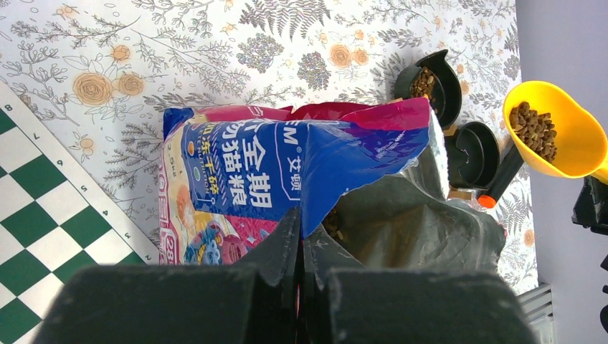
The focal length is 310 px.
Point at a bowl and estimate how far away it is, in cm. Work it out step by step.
Position in the image: (472, 147)
Endpoints: (472, 122), (472, 188)
Span in pixels = 188 − 122 = 66 px
Physical span ≈ 12.8 cm
Distance from the camera = focal length × physical span / span in pixels = 310 × 12.8 / 66 = 60.1 cm
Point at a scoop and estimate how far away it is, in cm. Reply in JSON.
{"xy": [581, 142], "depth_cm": 26.4}
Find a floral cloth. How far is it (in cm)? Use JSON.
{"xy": [108, 60], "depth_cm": 37.2}
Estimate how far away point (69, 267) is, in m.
0.350
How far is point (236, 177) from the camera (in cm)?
22.6
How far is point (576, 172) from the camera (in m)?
0.261
